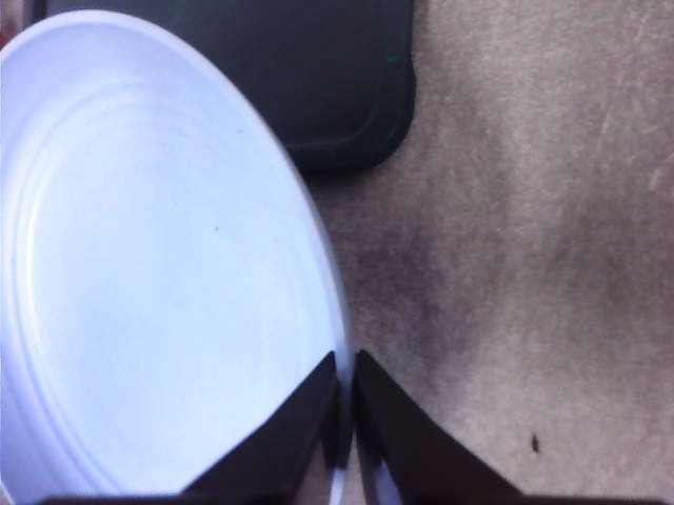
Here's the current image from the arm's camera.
**Question:** Distance from camera to the spot at (347, 214) minus distance to the spot at (200, 183): what is it? A rough figure will do.
**Answer:** Around 4 centimetres

**Question:** What's the as-the-crow-flies distance from the spot at (347, 214) to the spot at (632, 211)? A rough figure will do.
**Answer:** Around 10 centimetres

**Question:** What's the distance from my viewpoint to the spot at (484, 89)? A rough figure will do.
**Answer:** Around 16 centimetres

